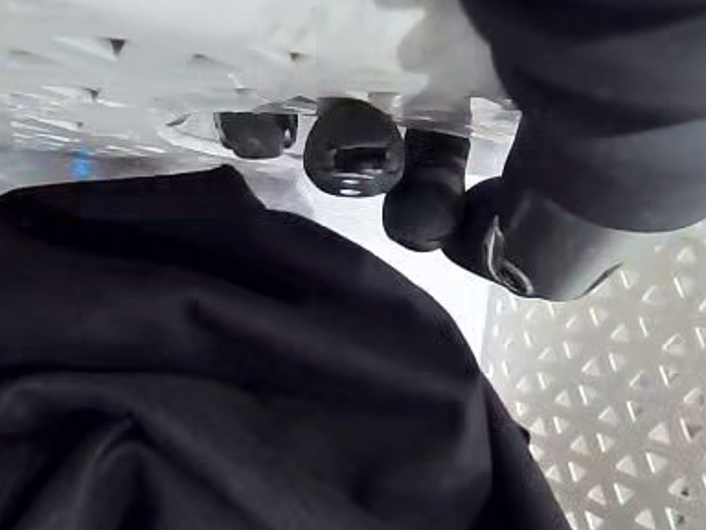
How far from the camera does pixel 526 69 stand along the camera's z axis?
61 millimetres

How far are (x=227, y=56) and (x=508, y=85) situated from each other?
0.149ft

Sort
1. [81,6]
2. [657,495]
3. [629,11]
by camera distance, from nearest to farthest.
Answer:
[629,11]
[81,6]
[657,495]

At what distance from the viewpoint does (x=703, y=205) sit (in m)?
0.079

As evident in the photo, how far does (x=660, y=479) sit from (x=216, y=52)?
0.197m

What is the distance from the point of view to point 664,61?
0.052 m

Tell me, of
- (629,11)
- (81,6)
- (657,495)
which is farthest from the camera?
(657,495)

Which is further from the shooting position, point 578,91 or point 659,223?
point 659,223

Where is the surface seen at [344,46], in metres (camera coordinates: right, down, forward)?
(-0.001, -0.034, 0.082)

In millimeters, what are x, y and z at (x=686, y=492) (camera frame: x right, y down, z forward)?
(108, 73, 192)

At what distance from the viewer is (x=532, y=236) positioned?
97mm

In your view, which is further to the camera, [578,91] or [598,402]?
[598,402]

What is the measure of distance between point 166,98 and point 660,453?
191 mm

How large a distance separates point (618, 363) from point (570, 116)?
17.4 centimetres

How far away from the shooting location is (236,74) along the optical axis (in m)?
0.094

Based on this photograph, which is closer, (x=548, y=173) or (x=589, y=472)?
(x=548, y=173)

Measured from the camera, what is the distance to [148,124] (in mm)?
137

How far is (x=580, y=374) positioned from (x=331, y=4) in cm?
19.5

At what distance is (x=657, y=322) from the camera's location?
0.211m

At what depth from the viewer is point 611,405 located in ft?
0.687

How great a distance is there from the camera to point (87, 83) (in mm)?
102

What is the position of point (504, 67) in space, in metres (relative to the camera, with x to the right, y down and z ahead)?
(0.018, -0.024, 0.064)
